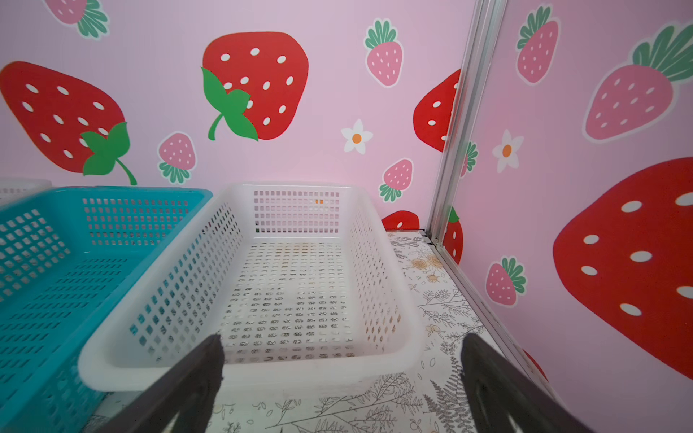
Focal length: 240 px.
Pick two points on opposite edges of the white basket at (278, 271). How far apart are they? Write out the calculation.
True size ≈ 26.1 cm
Edge pixels: (134, 285), (409, 293)
Apparent size = √((409 − 134)² + (293 − 285)²) = 275 px
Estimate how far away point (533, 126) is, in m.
0.33
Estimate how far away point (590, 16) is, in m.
0.26
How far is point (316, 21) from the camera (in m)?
0.40
